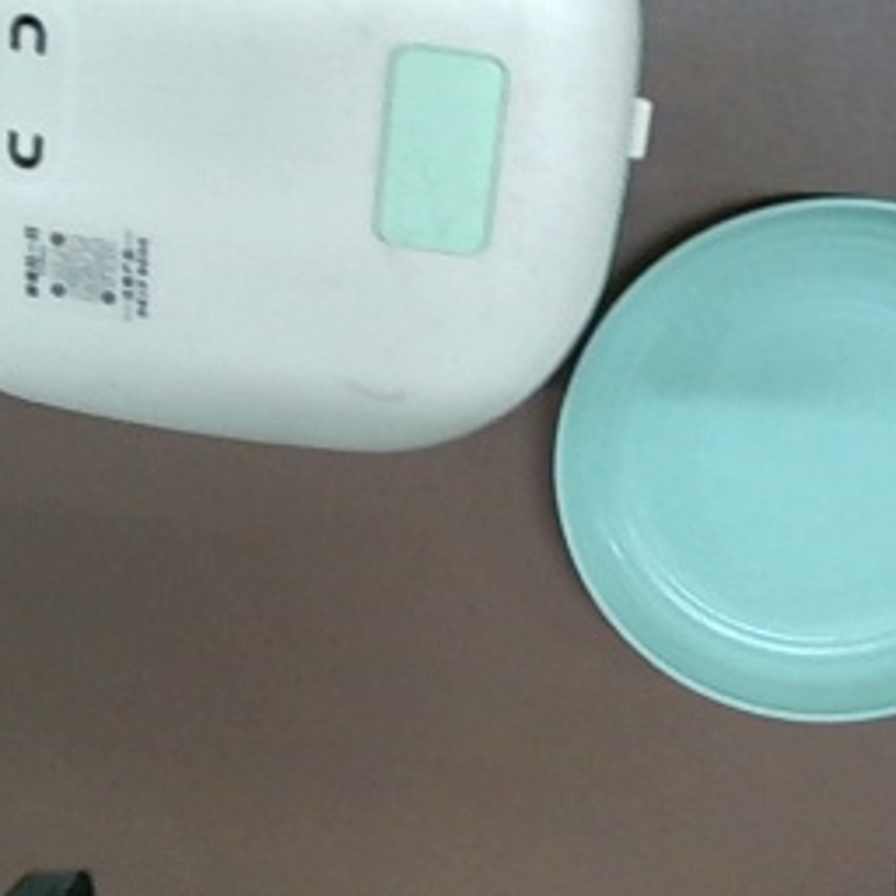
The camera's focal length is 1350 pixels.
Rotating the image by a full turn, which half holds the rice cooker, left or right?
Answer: left
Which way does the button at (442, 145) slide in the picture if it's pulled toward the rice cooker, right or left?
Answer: left
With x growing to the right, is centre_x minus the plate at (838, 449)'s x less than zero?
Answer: yes
